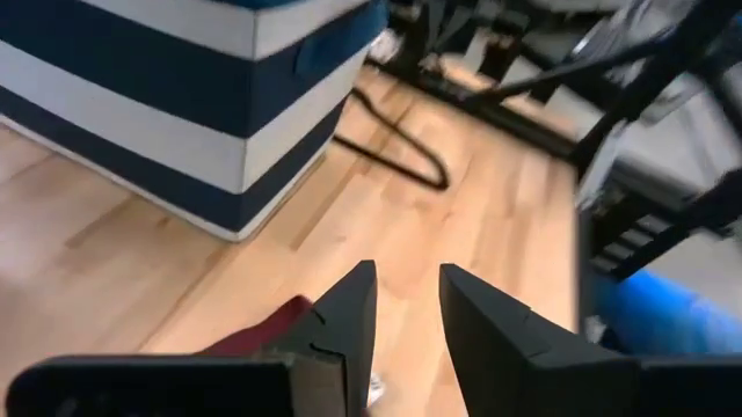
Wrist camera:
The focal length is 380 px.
Question: Along the tool's pointing axis, how far past the tip is the cloth at (261,330)?
Answer: 17.2 centimeters along the approach axis.

Question: How far left or right should I steer the arm to line up with the cloth at (261,330)?
Answer: Estimate: 10.8 centimeters left.

Question: In the end effector frame, what up/down move lines me up with the cloth at (261,330)?
Answer: The cloth at (261,330) is 15.1 centimeters down.

